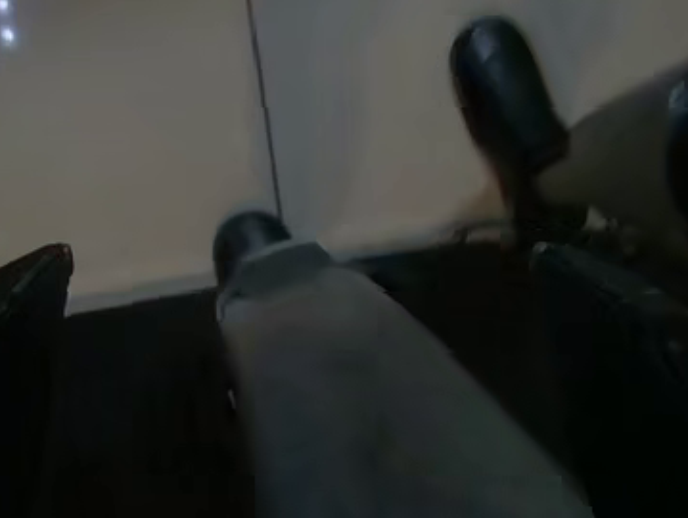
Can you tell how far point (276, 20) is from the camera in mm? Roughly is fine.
611 millimetres
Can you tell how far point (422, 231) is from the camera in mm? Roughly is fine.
690 millimetres
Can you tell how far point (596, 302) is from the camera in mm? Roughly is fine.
95 millimetres
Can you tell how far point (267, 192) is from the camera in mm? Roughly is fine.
655 millimetres
